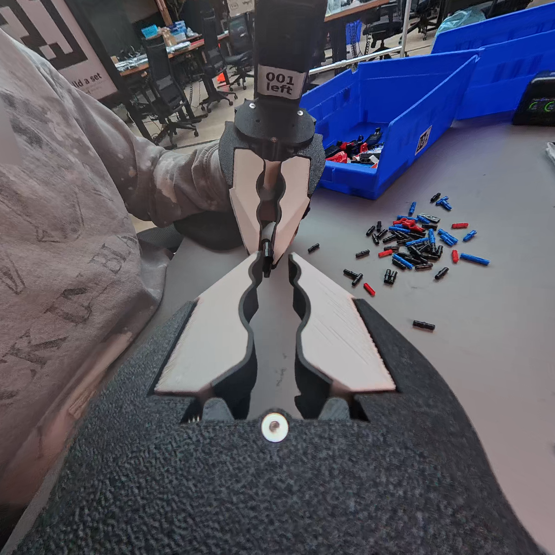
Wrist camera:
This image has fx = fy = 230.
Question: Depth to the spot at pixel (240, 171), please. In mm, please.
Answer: 188 mm

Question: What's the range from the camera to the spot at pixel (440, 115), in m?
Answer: 0.357 m

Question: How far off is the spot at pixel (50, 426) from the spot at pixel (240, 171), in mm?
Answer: 285 mm

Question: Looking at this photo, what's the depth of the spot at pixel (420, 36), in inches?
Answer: 158.7 in

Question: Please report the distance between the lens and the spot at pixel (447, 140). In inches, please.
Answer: 15.8 in

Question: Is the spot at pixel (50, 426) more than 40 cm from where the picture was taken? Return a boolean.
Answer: false

